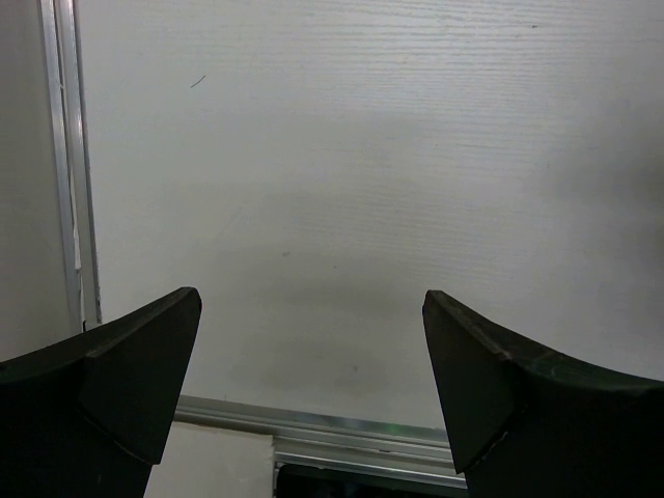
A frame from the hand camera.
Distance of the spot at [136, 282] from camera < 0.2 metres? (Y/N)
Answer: N.
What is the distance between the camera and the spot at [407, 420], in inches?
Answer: 12.9
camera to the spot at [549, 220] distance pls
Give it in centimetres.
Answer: 27.5
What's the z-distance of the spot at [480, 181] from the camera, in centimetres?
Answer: 27.4
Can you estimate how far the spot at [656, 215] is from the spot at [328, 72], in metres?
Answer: 0.236
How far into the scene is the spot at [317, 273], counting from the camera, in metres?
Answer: 0.305
